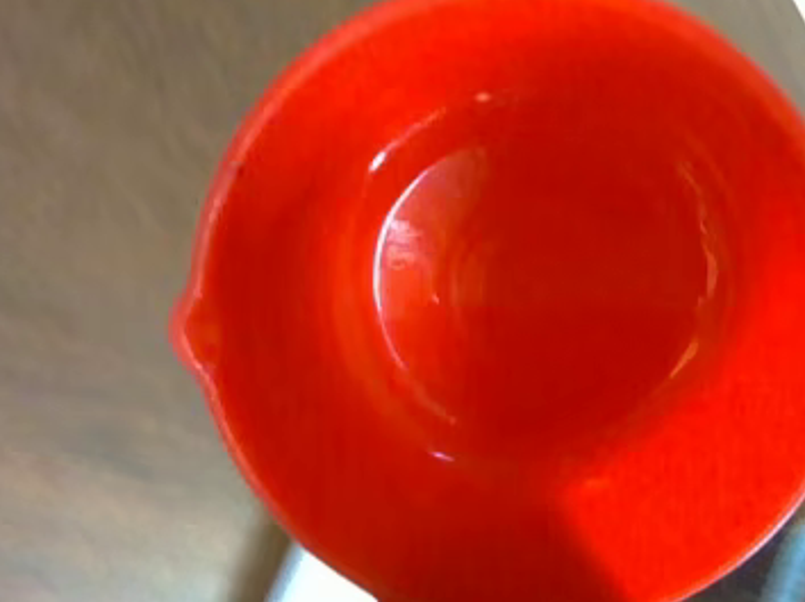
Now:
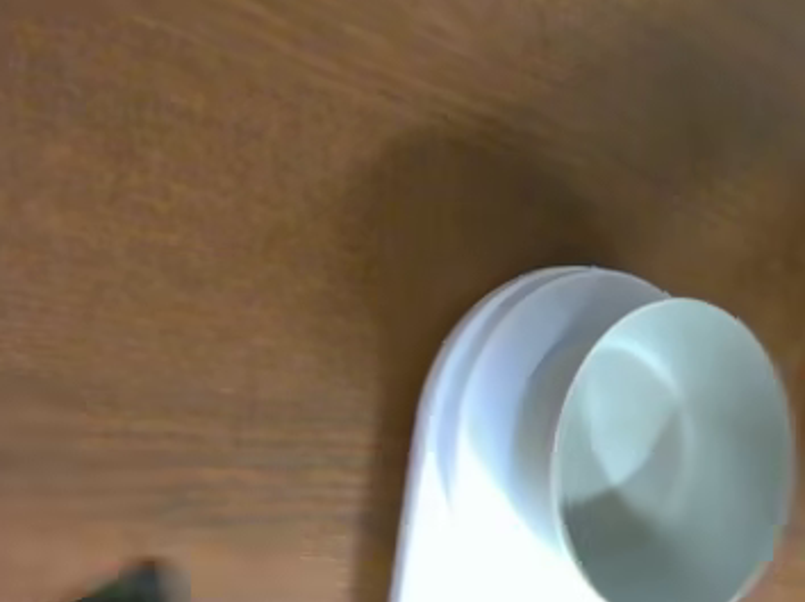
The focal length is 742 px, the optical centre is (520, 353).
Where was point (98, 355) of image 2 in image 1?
[66, 271]
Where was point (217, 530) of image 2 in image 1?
[131, 476]
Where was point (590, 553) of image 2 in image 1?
hidden
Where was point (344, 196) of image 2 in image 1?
hidden
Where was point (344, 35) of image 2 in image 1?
hidden
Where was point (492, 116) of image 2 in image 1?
hidden
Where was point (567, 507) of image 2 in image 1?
hidden
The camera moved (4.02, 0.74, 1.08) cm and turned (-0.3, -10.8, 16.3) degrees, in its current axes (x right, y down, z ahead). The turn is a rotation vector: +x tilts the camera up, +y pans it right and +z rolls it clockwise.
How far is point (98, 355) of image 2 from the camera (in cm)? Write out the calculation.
Same point in image 1: (66, 271)
Lens distortion: small
Without the rotation = (66, 271) rotated by (0.3, 10.8, -16.3) degrees = (234, 375)
Shift in x = 234 − 98 = 136 px
Pixels from centre = 234 − 520 = -286 px
Depth = (focal length × move right − pixels from centre × move ahead) ÷ shift = (742 × 4.02 − (-286) × 1.08) ÷ 136 = (2982.84 − (-308.88)) ÷ 136 = 3291.72 ÷ 136 = 24.2 cm
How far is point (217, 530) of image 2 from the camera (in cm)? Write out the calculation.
Same point in image 1: (131, 476)
Lens distortion: small
Without the rotation = (131, 476) rotated by (0.3, 10.8, -16.3) degrees = (338, 542)
Shift in x = 338 − 217 = 121 px
Pixels from centre = 338 − 520 = -182 px
Depth = (focal length × move right − pixels from centre × move ahead) ÷ shift = (742 × 4.02 − (-182) × 1.08) ÷ 121 = (2982.84 − (-196.56)) ÷ 121 = 3179.4 ÷ 121 = 26.3 cm
